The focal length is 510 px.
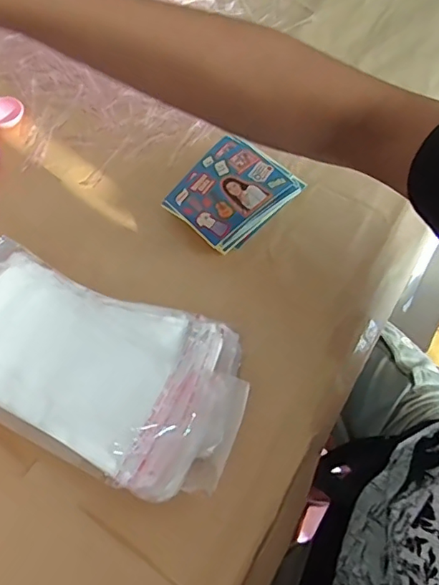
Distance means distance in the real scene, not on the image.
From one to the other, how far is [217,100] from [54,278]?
0.550 feet

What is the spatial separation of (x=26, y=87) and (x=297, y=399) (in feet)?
1.252

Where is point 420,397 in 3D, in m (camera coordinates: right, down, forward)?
(0.252, 0.128, 0.679)

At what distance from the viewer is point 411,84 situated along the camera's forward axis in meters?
0.525

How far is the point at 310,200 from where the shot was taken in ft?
1.446

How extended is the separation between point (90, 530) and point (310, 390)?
16.4 centimetres

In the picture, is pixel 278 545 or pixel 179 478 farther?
pixel 278 545

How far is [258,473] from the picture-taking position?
34.6 centimetres

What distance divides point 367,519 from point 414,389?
0.883ft

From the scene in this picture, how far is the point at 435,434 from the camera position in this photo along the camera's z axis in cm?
40.1

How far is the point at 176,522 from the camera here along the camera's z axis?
0.329m

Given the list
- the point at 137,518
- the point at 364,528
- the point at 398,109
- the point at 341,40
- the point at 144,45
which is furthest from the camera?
the point at 341,40

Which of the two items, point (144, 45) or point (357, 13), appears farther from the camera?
point (357, 13)

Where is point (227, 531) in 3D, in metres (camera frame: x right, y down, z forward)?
(0.004, 0.142, 0.330)

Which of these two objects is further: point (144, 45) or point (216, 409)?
point (216, 409)

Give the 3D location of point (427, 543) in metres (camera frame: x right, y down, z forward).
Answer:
(0.114, 0.136, 0.307)

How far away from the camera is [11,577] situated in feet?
1.065

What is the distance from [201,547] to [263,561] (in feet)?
0.126

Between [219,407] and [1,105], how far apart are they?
0.342 meters

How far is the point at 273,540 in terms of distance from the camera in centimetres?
33.7

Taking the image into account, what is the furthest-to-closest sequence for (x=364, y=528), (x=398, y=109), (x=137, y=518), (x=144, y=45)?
(x=364, y=528), (x=137, y=518), (x=398, y=109), (x=144, y=45)

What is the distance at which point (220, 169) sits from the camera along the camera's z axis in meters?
0.419

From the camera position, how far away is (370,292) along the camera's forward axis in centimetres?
40.6
